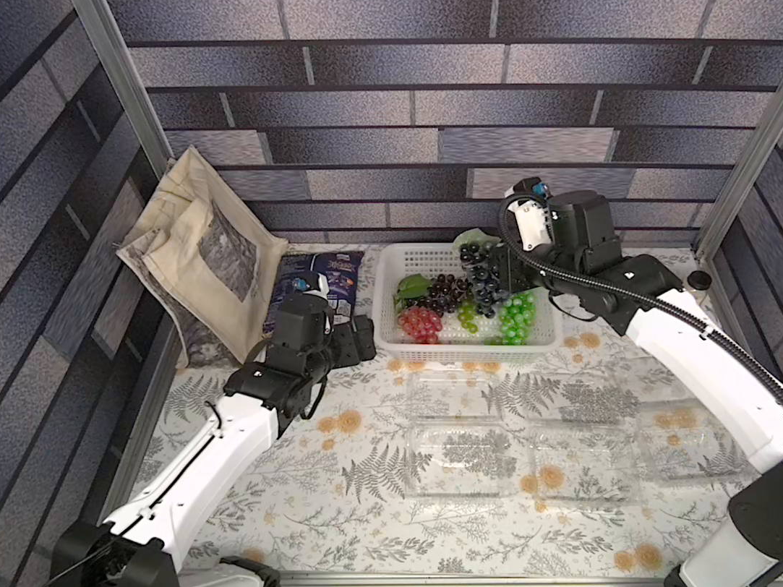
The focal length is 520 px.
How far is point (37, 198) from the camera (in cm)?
73.8
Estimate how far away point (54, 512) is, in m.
0.782
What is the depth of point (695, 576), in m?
0.639
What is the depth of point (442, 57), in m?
0.939
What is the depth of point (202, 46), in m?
0.912
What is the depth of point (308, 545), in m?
0.825
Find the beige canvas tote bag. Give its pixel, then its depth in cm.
(209, 264), 96.0 cm
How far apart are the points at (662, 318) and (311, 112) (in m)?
0.772
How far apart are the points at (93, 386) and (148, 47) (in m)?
0.590
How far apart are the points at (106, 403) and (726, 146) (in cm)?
128.0
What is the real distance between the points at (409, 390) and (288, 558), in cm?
34.0
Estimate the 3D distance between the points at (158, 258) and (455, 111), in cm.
59.5
